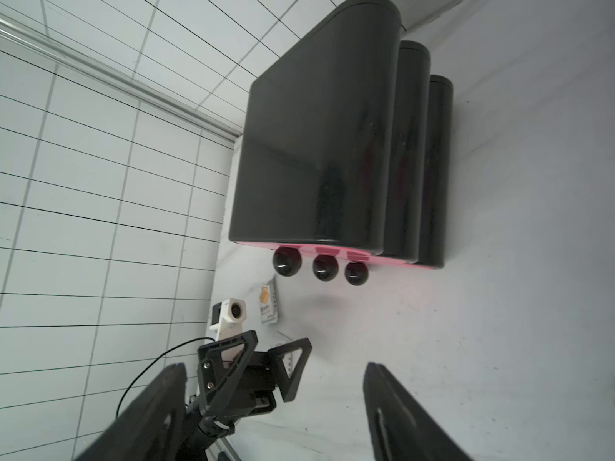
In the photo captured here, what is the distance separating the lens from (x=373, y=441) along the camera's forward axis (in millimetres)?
93

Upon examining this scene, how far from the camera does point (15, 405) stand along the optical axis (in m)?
0.433

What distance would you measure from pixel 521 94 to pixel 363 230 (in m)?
0.239

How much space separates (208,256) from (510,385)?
0.664 metres

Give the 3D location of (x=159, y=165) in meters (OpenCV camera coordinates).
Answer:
(-0.390, -0.160, 0.639)

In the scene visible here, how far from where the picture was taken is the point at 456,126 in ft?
1.065

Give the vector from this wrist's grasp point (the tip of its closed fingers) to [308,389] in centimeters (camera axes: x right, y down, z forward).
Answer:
(1.1, 18.5, 31.8)

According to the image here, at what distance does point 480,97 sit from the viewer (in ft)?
1.027

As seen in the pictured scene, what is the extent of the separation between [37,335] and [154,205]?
34.2cm

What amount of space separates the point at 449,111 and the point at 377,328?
252 millimetres

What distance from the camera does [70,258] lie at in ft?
1.646

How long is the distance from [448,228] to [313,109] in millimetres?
199

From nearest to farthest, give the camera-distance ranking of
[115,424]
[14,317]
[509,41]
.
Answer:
1. [115,424]
2. [509,41]
3. [14,317]

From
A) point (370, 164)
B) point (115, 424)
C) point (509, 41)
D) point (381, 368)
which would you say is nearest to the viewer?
point (115, 424)

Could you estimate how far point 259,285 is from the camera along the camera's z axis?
0.569m

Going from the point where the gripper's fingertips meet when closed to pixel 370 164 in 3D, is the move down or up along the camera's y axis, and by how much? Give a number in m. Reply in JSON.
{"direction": "up", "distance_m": 0.094}

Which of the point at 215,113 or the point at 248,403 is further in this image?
the point at 215,113

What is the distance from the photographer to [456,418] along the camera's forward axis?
10.77 inches

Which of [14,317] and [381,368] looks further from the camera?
[14,317]

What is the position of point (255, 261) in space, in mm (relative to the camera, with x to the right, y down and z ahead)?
(-124, 67, 598)

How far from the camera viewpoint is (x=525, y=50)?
0.951ft

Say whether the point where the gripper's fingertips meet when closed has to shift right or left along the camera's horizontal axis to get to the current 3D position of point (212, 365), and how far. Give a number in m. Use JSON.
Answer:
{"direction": "left", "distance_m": 0.103}

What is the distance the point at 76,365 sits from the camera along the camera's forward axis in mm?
500

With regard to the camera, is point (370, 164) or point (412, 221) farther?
point (412, 221)

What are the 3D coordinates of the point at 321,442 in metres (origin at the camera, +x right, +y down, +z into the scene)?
(0.019, 0.288, 0.379)

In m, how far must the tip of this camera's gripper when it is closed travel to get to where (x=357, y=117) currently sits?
0.165

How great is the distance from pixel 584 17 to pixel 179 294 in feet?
2.583
